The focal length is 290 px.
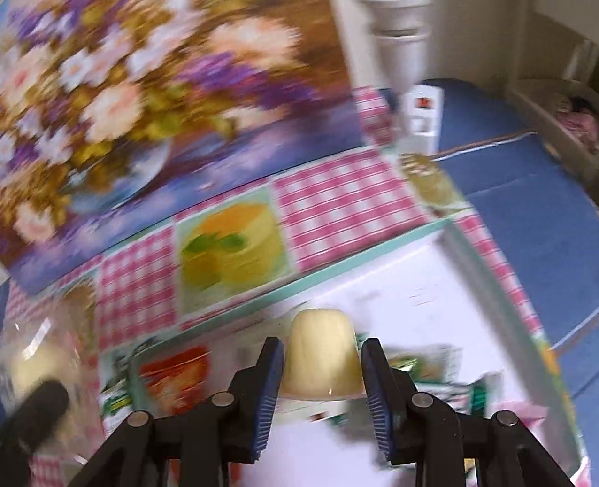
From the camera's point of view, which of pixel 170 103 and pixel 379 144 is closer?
pixel 170 103

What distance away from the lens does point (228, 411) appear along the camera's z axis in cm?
7.1

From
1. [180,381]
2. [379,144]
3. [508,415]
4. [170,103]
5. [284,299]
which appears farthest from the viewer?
[379,144]

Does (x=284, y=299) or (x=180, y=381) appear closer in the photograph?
(x=180, y=381)

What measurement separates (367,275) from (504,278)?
120 millimetres

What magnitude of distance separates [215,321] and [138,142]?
0.203 m

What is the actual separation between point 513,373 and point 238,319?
21.6 centimetres

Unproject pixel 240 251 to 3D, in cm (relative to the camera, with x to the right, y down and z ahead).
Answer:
(-5.6, 0.8, 26.8)

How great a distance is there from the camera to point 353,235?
24.9cm

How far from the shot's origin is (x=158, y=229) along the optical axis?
314mm

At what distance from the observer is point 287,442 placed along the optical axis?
16.8 cm

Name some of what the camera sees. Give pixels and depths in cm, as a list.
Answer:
- white tray [431, 286]: 20.6 cm
- red packet [173, 375]: 18.0 cm
- pale pudding cup [321, 356]: 10.8 cm

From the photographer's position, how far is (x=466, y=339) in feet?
0.582

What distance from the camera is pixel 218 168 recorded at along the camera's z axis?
0.296 meters

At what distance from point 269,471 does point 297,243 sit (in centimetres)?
19.0

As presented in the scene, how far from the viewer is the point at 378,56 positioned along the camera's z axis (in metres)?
0.151

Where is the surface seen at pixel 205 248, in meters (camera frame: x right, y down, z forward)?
(-0.095, 0.004, 0.281)

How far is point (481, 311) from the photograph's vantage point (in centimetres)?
18.5
